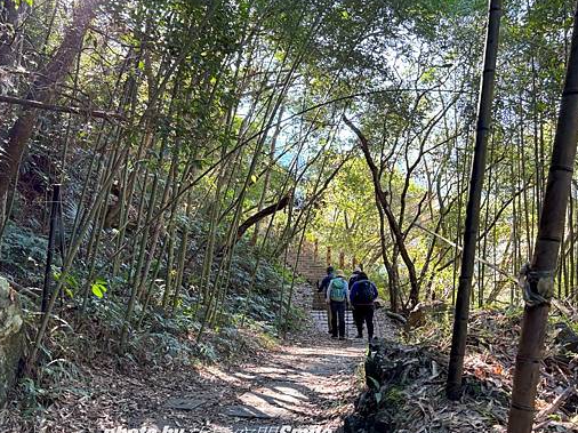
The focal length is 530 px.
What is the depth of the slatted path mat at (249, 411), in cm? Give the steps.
Opposite edges: (225, 411), (273, 416)
Actual span ≈ 33.4 cm
Span in the image = sqrt((273 - 225)^2 + (416 - 411)^2) = 48 px
Depth = focal length * actual span / span in the image = 530 * 33.4 / 48 = 368.8 cm
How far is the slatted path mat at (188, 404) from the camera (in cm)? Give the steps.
Opposite edges: (166, 403), (204, 403)
Actual span ≈ 27.1 cm
Span in the image = 204 - 166 = 38 px
Depth = focal length * actual span / span in the image = 530 * 27.1 / 38 = 378.0 cm
